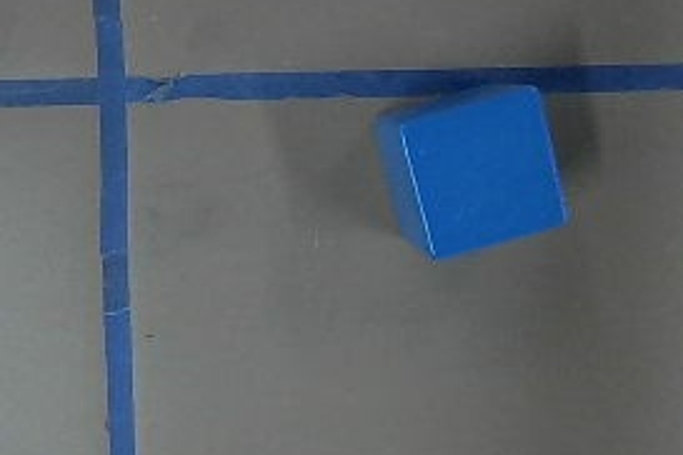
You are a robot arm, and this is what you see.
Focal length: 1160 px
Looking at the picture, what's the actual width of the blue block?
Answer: 59 millimetres.
